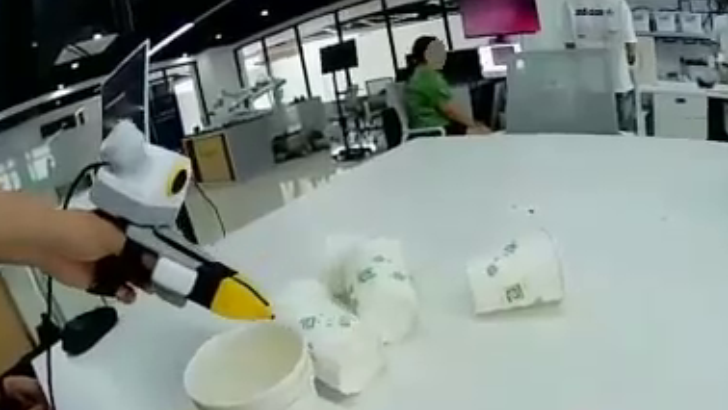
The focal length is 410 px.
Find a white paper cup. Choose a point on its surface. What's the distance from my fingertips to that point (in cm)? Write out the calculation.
Where the fingertips would meet: pixel (415, 398), depth ≈ 12.8 cm
White paper cup: pixel (343, 349), depth ≈ 29.3 cm
Ahead = object depth − fingertip depth = 29.3 − 12.8 = 16.5 cm
Right of the fingertips ≈ -4.0 cm
Down from the fingertips ≈ 3.1 cm
Total distance = √(ahead² + right² + down²) = √(16.5² + (-4.0)² + 3.1²) = 17.3 cm
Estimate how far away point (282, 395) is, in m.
0.188
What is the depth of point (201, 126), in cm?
519.3
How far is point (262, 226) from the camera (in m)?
0.745
